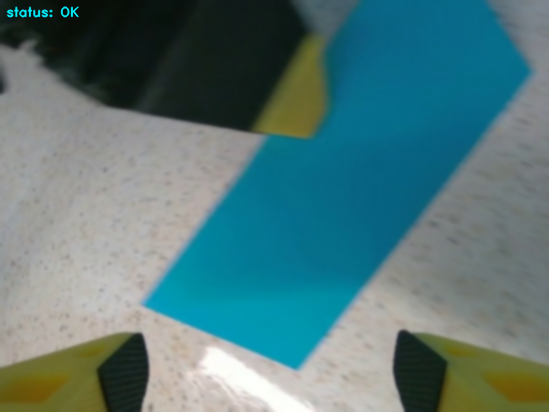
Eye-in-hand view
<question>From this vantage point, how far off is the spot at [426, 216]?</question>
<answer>19.0 centimeters</answer>
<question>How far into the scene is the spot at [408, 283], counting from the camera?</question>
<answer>18.7 centimeters</answer>
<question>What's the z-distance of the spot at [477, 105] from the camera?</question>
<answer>17.8 centimeters</answer>
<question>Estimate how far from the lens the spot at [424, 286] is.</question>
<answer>18.3 centimeters</answer>
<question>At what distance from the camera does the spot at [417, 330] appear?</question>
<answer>18.1 centimeters</answer>
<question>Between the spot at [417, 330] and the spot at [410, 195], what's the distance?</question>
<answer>6.5 centimeters</answer>
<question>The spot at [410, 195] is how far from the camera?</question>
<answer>18.2 centimeters</answer>
